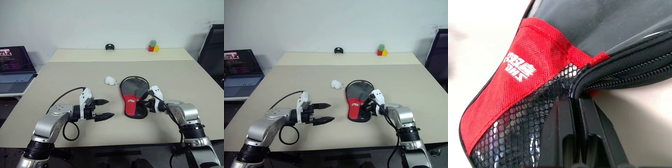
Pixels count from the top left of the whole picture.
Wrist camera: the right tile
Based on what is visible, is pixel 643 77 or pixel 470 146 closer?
pixel 643 77

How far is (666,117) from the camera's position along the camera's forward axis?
0.257ft

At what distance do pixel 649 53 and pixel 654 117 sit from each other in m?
0.039

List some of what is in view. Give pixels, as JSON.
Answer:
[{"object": "mesh", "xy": [553, 105]}]

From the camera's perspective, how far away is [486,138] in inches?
3.93

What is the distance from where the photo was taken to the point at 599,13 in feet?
0.329

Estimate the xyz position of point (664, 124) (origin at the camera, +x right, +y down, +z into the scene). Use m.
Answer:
(0.061, 0.023, 0.078)

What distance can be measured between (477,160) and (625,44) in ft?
0.433

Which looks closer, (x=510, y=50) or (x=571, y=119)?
(x=571, y=119)

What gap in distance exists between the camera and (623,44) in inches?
3.44

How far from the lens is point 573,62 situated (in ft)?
0.319

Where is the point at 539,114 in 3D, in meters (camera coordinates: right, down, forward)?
(-0.013, 0.021, 0.096)

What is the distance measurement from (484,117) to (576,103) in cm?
7.4

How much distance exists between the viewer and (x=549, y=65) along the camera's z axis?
0.331ft

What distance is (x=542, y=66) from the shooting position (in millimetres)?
102

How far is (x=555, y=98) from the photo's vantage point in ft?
0.309

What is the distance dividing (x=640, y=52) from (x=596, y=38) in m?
0.038

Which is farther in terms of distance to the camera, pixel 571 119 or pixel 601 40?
pixel 601 40
